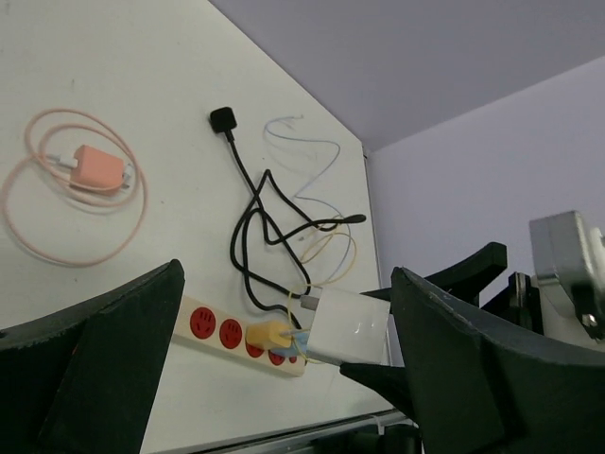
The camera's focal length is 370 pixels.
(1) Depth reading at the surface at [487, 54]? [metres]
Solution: 0.792 m
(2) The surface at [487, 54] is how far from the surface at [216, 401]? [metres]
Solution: 0.849 m
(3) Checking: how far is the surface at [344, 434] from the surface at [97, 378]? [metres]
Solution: 0.643 m
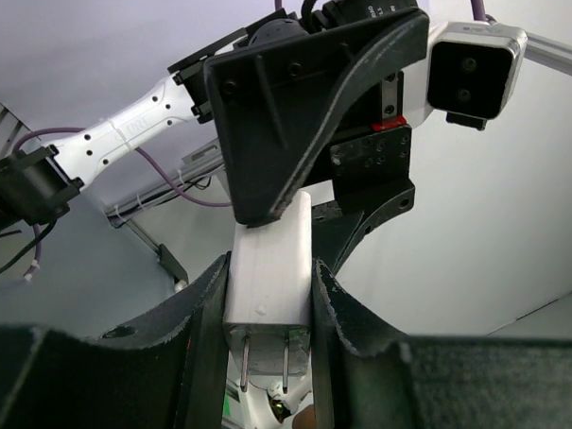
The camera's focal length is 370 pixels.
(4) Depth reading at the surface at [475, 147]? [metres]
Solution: 1.072 m
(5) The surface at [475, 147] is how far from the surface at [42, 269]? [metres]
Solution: 1.092 m
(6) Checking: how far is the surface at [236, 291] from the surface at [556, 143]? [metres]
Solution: 1.364 m
